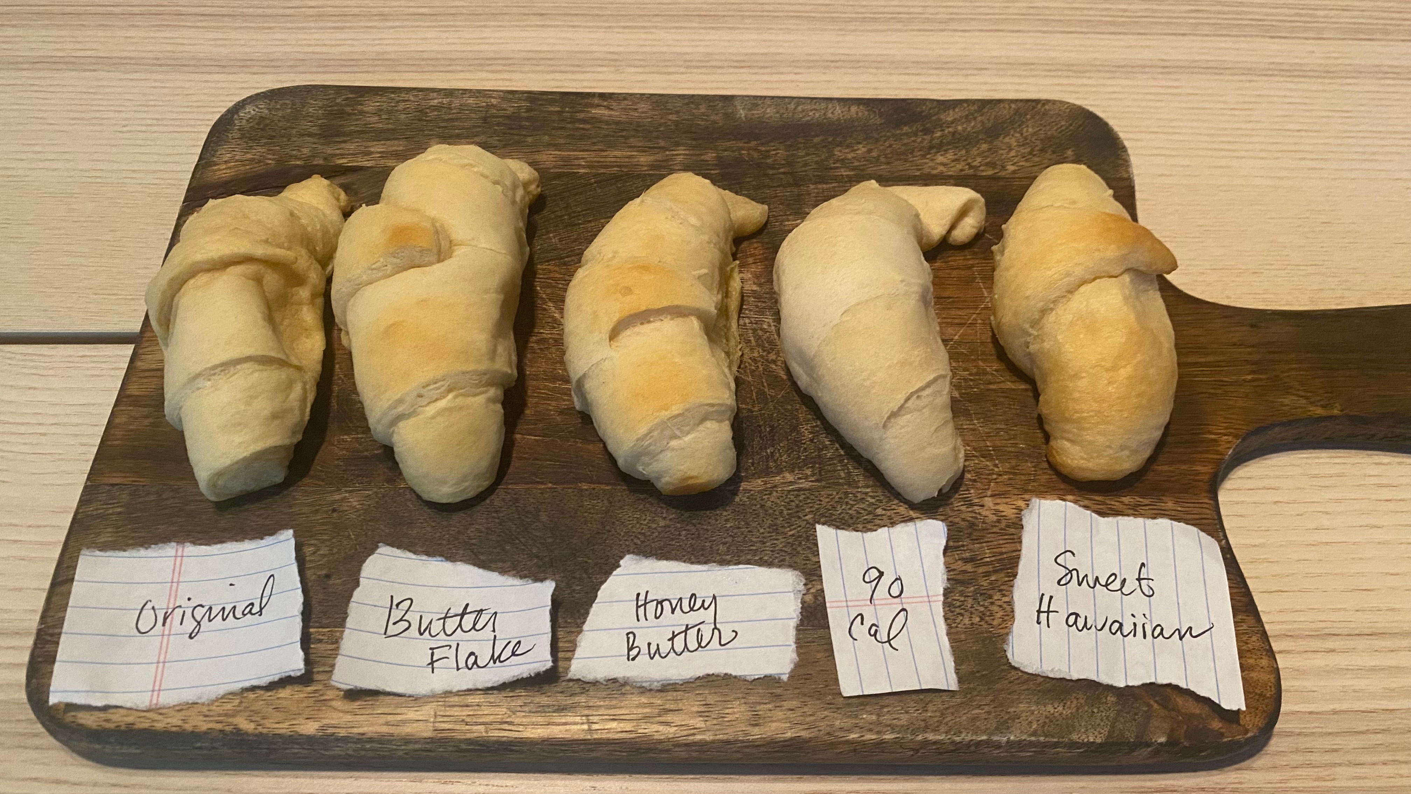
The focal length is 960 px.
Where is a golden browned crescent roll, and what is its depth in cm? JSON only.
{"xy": [437, 312], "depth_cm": 25.8}
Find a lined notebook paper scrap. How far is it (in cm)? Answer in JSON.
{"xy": [180, 623], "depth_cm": 24.5}
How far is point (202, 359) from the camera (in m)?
0.255
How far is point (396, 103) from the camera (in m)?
0.347
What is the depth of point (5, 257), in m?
0.325
